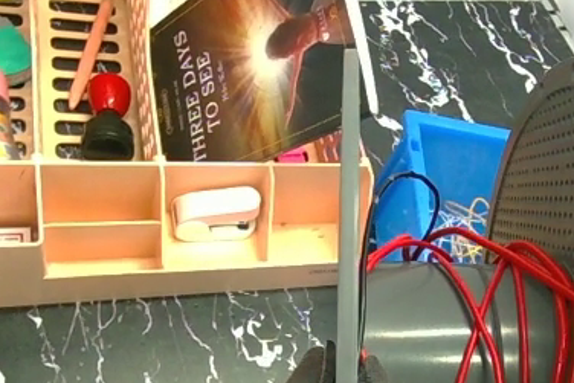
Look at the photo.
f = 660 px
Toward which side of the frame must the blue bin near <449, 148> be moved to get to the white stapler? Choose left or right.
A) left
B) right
A) left
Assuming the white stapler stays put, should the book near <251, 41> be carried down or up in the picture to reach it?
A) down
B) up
A) down
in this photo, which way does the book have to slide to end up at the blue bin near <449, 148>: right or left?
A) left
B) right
B) right
